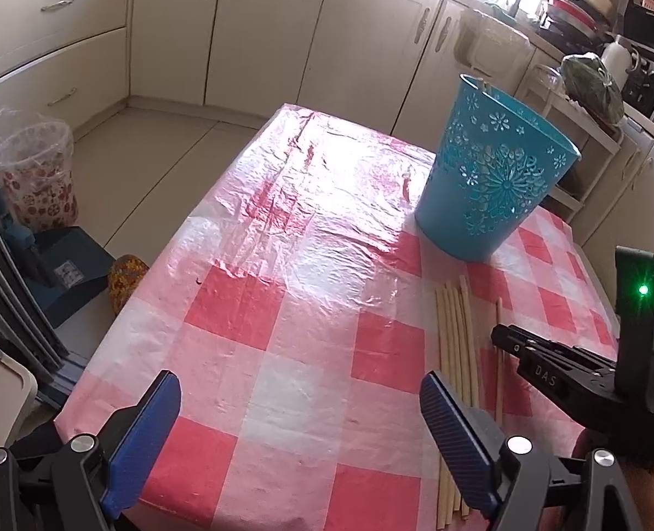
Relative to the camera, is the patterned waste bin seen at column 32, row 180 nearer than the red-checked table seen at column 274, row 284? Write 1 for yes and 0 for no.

0

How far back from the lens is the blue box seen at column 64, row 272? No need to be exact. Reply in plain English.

That's 61 cm.

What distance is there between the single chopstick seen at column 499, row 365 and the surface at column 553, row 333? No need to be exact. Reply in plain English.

Close to 11 cm.

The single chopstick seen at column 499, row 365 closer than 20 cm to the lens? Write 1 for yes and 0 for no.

0

